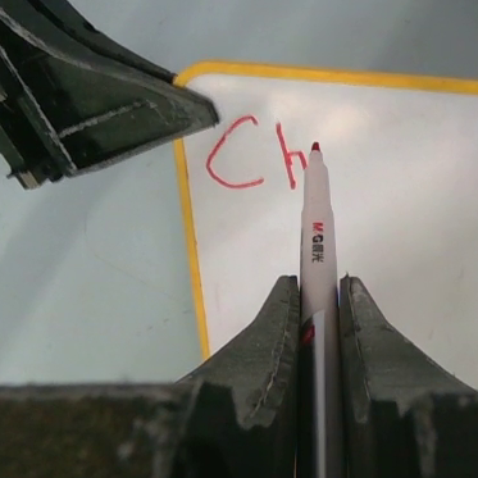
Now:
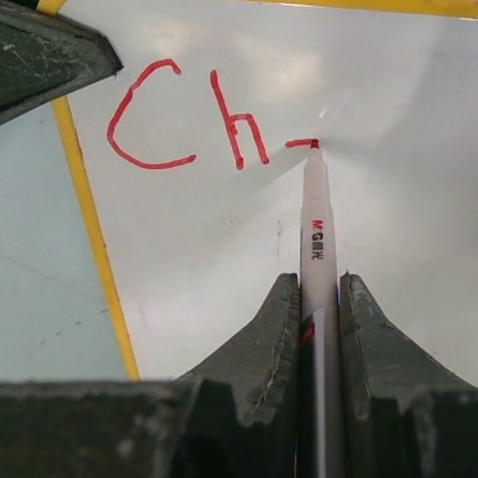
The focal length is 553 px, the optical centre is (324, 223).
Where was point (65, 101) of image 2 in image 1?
[182, 141]
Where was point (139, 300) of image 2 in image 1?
[217, 286]
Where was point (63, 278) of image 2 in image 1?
[155, 285]
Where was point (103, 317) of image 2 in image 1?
[183, 316]
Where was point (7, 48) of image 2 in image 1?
[152, 106]
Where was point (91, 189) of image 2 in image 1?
[193, 201]
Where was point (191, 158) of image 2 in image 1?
[260, 181]
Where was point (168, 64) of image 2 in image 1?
[250, 119]
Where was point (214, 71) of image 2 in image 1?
[279, 123]
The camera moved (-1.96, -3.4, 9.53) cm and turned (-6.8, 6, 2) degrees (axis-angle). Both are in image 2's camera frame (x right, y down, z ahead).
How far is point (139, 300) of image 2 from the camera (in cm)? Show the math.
Same point in image 1: (217, 286)
Lens distortion: small
Corrected for the turn = (217, 286) rotated by (6.8, -6, -2) degrees = (158, 226)
Shift in y = 226 − 300 = -74 px
Pixels from centre = 226 − 223 = 3 px
Depth = (focal length × move down − pixels from centre × move ahead) ÷ shift = (553 × (-3.4) − 3 × 9.53) ÷ (-74) = (-1880.2 − 28.59) ÷ (-74) = -1908.79 ÷ (-74) = 25.8 cm
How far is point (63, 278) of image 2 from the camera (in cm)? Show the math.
Same point in image 1: (155, 285)
Lens distortion: small
Corrected for the turn = (155, 285) rotated by (6.8, -6, -2) degrees = (92, 227)
Shift in y = 227 − 278 = -51 px
Pixels from centre = 227 − 223 = 4 px
Depth = (focal length × move down − pixels from centre × move ahead) ÷ shift = (553 × (-3.4) − 4 × 9.53) ÷ (-51) = (-1880.2 − 38.12) ÷ (-51) = -1918.32 ÷ (-51) = 37.6 cm
